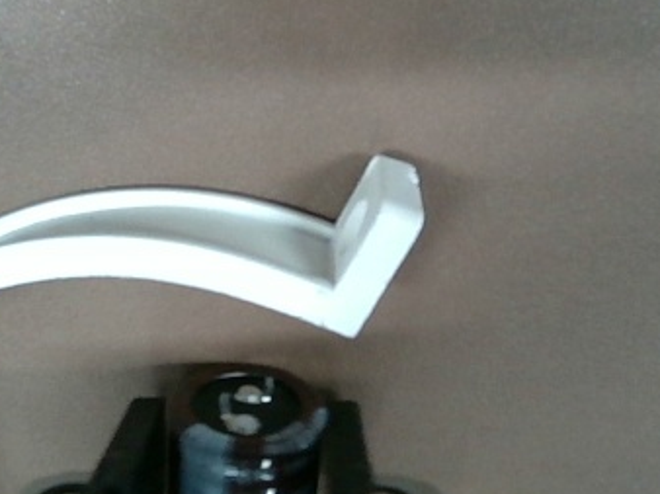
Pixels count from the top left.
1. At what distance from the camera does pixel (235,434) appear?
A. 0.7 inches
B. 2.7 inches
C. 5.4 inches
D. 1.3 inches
C
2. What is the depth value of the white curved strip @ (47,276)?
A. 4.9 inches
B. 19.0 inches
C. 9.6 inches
A
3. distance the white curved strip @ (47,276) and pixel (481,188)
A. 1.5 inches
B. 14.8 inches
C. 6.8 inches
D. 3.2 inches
D
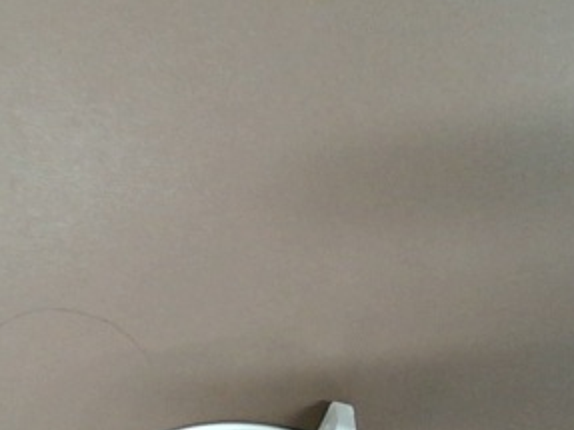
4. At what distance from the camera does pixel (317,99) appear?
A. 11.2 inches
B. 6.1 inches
A
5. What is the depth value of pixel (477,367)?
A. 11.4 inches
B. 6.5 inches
A
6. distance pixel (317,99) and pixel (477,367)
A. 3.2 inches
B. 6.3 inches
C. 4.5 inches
C
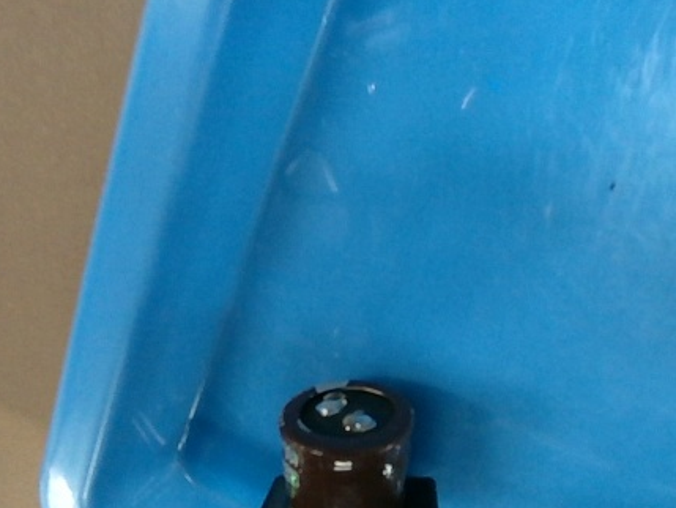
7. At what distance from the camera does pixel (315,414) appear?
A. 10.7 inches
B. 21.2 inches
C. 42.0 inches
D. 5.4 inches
D
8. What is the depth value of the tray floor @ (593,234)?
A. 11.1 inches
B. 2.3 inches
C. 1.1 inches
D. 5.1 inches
D
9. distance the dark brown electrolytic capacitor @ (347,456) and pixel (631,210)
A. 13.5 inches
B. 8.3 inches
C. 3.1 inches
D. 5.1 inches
C
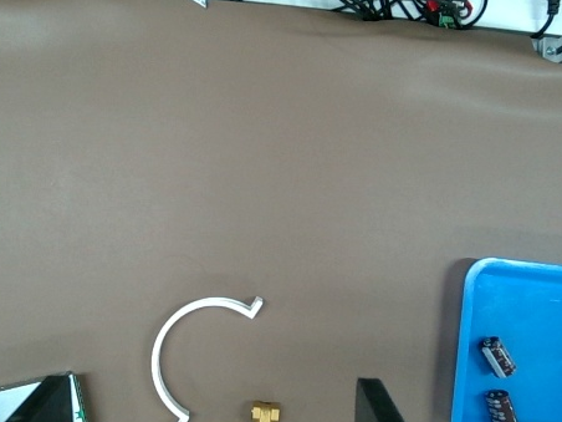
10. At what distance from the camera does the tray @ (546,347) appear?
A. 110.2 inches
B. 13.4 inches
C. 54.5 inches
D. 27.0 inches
D
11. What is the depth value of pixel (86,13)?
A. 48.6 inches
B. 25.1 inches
B
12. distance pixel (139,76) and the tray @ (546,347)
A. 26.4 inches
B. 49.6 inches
A
